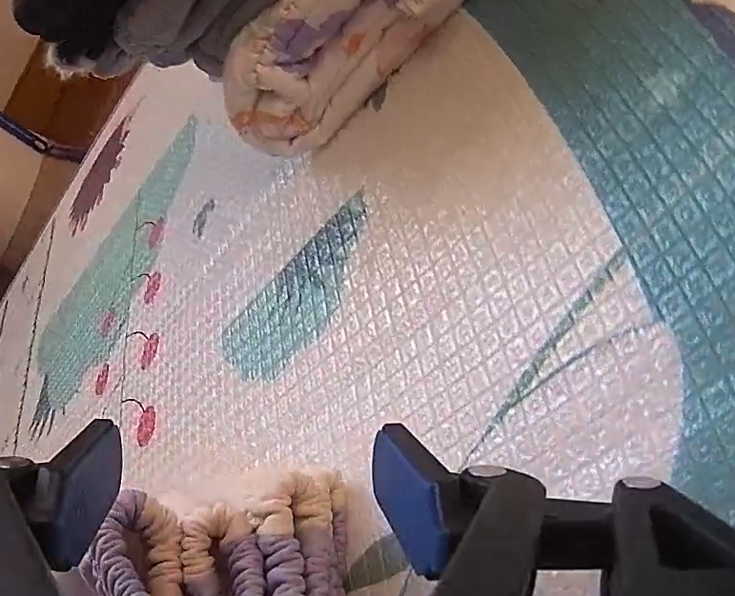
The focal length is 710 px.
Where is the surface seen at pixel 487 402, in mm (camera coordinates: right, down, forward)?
(34, 29, 198)

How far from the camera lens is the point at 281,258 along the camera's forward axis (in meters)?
0.32

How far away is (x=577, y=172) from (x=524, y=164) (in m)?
0.02

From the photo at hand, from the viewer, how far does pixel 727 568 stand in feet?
0.22

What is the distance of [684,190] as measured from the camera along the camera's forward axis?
0.548 feet

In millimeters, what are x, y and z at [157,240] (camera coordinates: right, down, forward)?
(-145, -40, 475)

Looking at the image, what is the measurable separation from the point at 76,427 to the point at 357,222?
0.31 metres

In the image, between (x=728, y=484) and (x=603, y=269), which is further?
(x=603, y=269)

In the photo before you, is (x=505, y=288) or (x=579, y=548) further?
(x=505, y=288)

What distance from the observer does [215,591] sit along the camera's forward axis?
19.3 centimetres

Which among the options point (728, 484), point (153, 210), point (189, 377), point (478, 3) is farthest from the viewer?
point (153, 210)

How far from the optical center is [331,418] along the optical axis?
0.25 metres

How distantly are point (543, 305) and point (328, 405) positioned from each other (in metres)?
0.10

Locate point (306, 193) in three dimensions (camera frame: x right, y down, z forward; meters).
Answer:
(-0.028, -0.048, 0.326)

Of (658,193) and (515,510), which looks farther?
(658,193)

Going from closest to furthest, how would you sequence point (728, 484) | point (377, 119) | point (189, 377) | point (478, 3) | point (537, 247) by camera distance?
point (728, 484), point (537, 247), point (478, 3), point (377, 119), point (189, 377)

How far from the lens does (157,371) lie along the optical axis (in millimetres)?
392

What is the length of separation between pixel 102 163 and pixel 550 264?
0.63 m

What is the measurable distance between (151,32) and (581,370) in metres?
0.23

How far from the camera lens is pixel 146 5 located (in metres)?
0.28

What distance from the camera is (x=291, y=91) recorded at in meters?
0.30

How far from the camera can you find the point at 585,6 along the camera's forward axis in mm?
214

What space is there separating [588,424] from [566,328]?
0.091 ft
